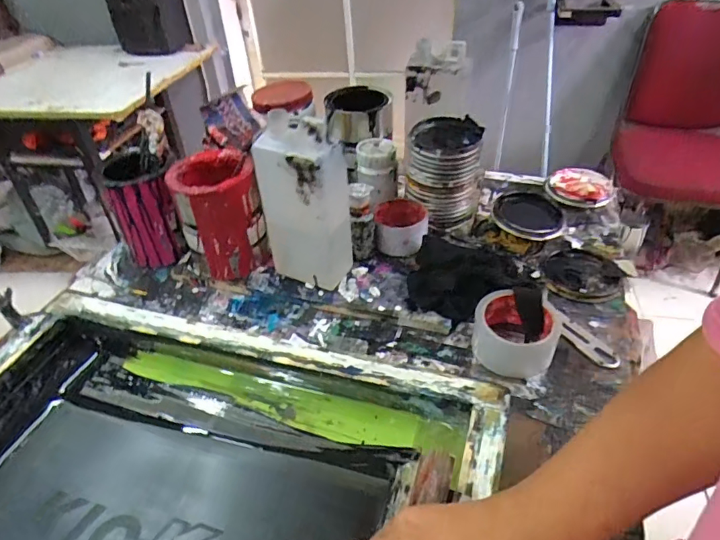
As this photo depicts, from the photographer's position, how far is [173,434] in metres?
0.512

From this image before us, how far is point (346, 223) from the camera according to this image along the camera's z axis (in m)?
0.637

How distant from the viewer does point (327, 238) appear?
24.41 inches

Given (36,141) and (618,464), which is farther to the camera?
(36,141)

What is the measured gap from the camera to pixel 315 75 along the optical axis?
7.252 feet

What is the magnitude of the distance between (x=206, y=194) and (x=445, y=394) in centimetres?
35.9

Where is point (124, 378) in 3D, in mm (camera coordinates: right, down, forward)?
(-275, 127, 571)

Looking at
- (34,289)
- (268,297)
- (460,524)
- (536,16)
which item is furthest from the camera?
(34,289)

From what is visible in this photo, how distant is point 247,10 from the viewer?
2.015m

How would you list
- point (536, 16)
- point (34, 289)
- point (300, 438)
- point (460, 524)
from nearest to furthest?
point (460, 524) < point (300, 438) < point (536, 16) < point (34, 289)

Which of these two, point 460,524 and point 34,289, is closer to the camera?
point 460,524

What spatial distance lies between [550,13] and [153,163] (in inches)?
62.71

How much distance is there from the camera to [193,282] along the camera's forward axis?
69.2 cm

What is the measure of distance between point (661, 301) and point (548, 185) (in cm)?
117.8

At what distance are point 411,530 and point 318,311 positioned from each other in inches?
13.73

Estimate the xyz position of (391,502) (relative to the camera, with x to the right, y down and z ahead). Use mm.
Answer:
(27, 198, 417)

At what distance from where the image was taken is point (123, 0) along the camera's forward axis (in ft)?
5.864

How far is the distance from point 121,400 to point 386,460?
0.303 m

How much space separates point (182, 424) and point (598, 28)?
1920 millimetres

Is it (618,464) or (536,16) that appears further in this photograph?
(536,16)

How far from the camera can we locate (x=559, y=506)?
0.320m

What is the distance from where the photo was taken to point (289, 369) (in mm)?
534

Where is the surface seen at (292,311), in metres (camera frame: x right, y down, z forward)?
(-0.089, 0.055, 0.648)
